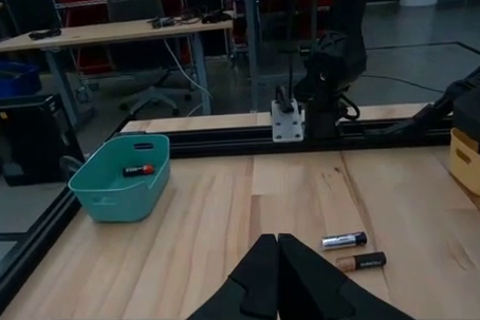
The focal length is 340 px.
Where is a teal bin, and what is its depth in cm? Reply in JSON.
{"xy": [118, 198], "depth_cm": 42.3}
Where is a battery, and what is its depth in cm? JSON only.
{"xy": [337, 241], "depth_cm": 37.3}
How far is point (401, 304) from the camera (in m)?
0.31
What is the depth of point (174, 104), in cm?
313.9
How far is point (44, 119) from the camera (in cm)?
209.0
